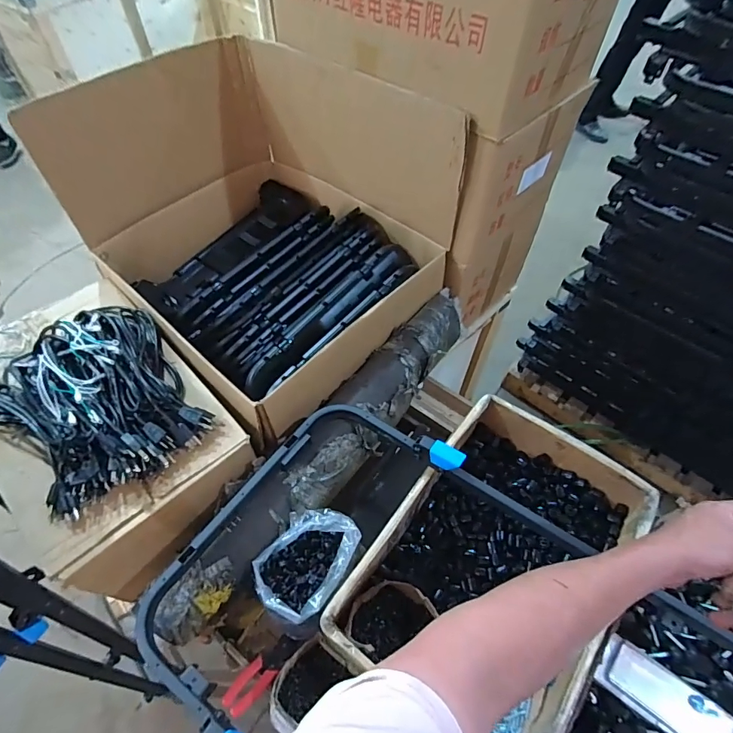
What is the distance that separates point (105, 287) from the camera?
36.50 inches

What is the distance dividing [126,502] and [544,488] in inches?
29.41

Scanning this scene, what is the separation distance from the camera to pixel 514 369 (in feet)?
6.088

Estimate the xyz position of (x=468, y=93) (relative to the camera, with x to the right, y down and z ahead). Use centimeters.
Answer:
(16.2, -42.9, 75.5)

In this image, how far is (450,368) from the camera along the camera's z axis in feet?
4.923

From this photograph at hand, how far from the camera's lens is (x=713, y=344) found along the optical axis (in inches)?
52.52

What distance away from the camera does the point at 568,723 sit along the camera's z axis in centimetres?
52.2

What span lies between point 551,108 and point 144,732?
1.902 meters

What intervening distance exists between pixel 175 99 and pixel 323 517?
0.906 meters

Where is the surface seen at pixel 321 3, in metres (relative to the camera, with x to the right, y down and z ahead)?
(-0.081, -0.627, 0.842)

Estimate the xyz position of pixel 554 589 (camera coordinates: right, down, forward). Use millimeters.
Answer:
(172, 206, 375)

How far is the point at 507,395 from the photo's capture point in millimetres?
1940

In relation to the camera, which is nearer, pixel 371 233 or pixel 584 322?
pixel 371 233

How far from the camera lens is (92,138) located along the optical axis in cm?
87.3

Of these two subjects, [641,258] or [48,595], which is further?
[641,258]

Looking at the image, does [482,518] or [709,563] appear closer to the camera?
[709,563]

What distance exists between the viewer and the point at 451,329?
0.988 metres

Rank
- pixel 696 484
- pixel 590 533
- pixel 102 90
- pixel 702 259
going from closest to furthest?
1. pixel 590 533
2. pixel 102 90
3. pixel 702 259
4. pixel 696 484

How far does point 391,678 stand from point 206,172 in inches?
44.41

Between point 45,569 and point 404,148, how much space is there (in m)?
0.951

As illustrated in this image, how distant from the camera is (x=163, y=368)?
2.644 feet

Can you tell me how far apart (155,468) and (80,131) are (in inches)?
25.54

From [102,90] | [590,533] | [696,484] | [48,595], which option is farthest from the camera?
[696,484]
